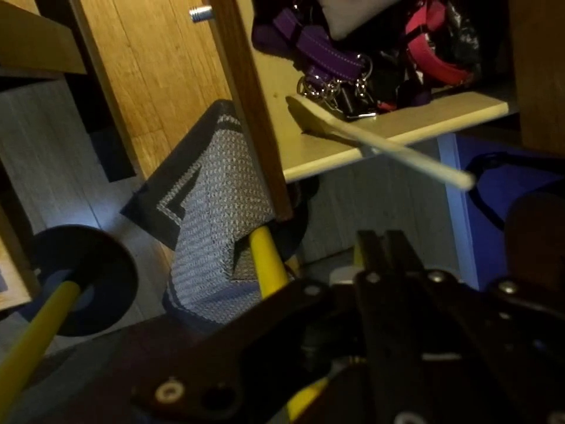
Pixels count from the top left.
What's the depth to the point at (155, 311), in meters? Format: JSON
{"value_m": 1.420}
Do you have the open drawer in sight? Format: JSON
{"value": true}
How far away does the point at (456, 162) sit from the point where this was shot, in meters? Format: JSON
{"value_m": 1.253}
